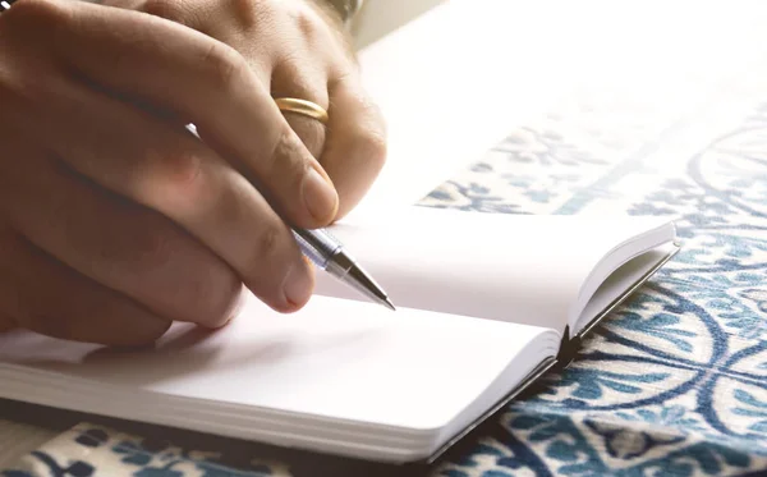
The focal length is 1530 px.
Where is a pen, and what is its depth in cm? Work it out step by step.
Position in the image: (335, 260)
Edges: (187, 127), (394, 308)
Size in pixels = √((394 - 187)² + (308 - 127)²) = 275 px
Real size ≈ 8.8 cm
Distance = focal length · real size / size in pixels = 1530 · 8.8 / 275 = 49.0 cm
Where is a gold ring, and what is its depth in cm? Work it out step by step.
Position in the image: (302, 108)
Edges: (275, 99), (326, 115)
Size in pixels = √((326 - 275)² + (115 - 99)²) = 53 px
Real size ≈ 2.0 cm
Distance = focal length · real size / size in pixels = 1530 · 2.0 / 53 = 57.7 cm
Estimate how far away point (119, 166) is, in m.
0.458
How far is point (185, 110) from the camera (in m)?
0.463
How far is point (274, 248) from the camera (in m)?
0.472
